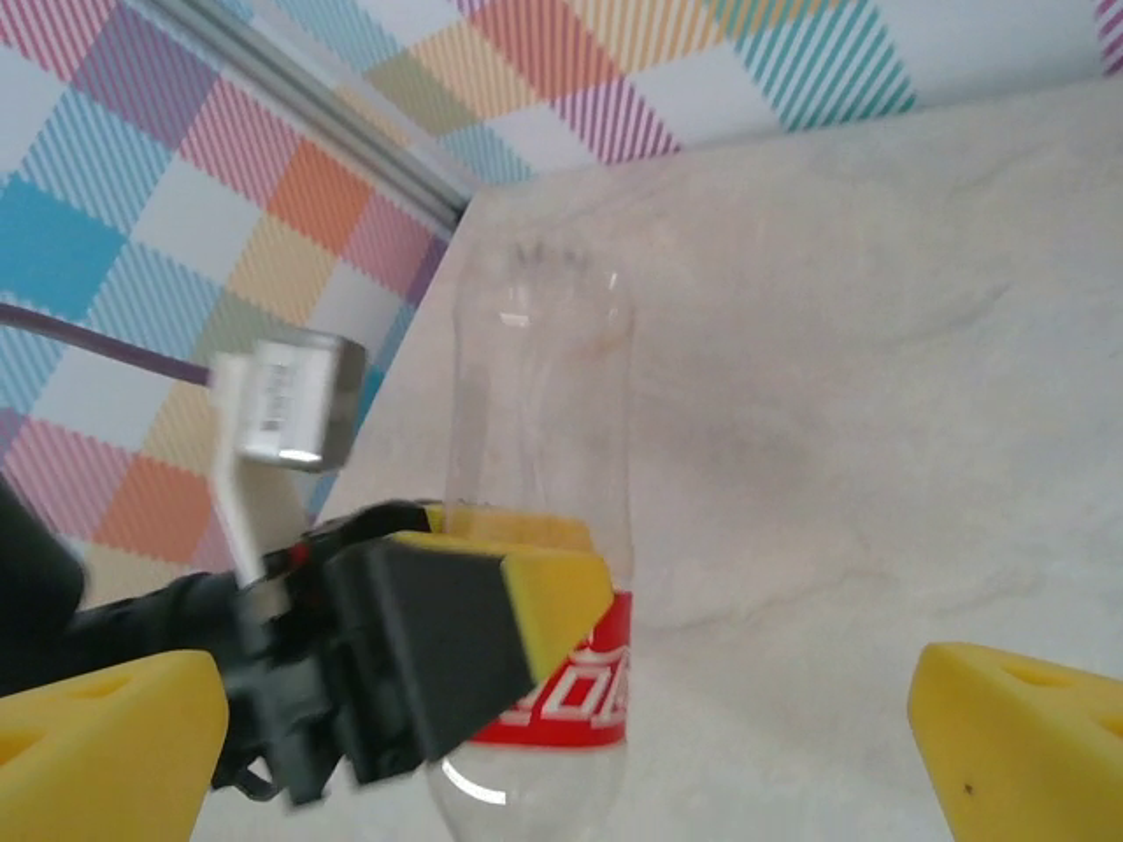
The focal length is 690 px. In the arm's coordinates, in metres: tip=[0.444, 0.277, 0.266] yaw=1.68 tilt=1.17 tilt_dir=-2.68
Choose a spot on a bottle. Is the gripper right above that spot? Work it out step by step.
Bottle: at (523, 490)
Where the gripper would land: (993, 807)
Gap right in the picture ≈ -0.077 m
Gap up in the picture ≈ 0.087 m
Picture right, in the arm's axes = (cos(yaw), sin(yaw)) = (cos(1.68), sin(1.68)) = (-0.109, 0.994)
Picture up, in the arm's axes = (-sin(yaw), cos(yaw)) = (-0.994, -0.109)
Move = gap right × picture right + gap up × picture up = -0.077 × (-0.109, 0.994) + 0.087 × (-0.994, -0.109) = (-0.078, -0.086) m
Target = tip + move = (0.444, 0.277) + (-0.078, -0.086) = (0.366, 0.191) m
Length of the move = √((-0.078)² + (-0.086)²) = 0.116 m
Lined up (within 0.02 m)? 0.116 ≥ 0.02, so no
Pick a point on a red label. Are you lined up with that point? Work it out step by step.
Red label: at (574, 711)
Where the gripper would land: (993, 807)
Gap right in the picture ≈ -0.070 m
Gap up in the picture ≈ 0.020 m
Picture right, in the arm's axes = (cos(yaw), sin(yaw)) = (cos(1.68), sin(1.68)) = (-0.109, 0.994)
Picture up, in the arm's axes = (-sin(yaw), cos(yaw)) = (-0.994, -0.109)
Move = gap right × picture right + gap up × picture up = -0.070 × (-0.109, 0.994) + 0.020 × (-0.994, -0.109) = (-0.012, -0.072) m
Target = tip + move = (0.444, 0.277) + (-0.012, -0.072) = (0.432, 0.205) m
Length of the move = √((-0.012)² + (-0.072)²) = 0.073 m
Lined up (within 0.02 m)? 0.073 ≥ 0.02, so no
